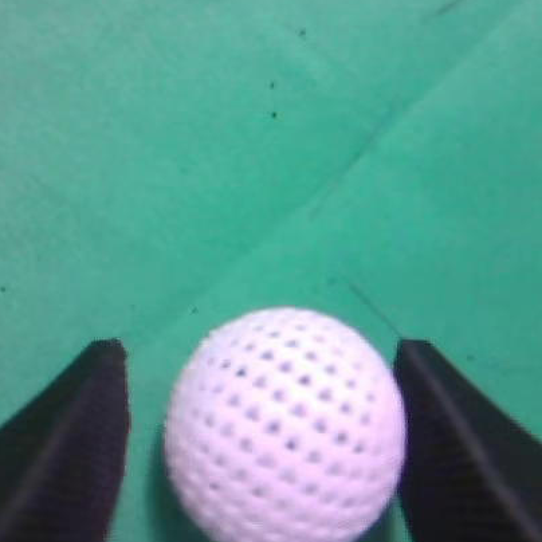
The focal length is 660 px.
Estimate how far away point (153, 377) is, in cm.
13.2
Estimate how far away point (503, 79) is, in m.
0.138
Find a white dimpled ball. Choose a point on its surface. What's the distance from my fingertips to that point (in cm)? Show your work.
Where the fingertips would meet: at (264, 391), depth ≈ 12.0 cm
White dimpled ball: at (286, 431), depth ≈ 9.6 cm
Forward = object depth − fingertip depth = 9.6 − 12.0 = -2.4 cm
Right of the fingertips ≈ 0.3 cm
Down from the fingertips ≈ -0.1 cm
Straight-line distance = √(forward² + right² + down²) = √((-2.4)² + 0.3² + (-0.1)²) = 2.4 cm
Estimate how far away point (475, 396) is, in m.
0.096
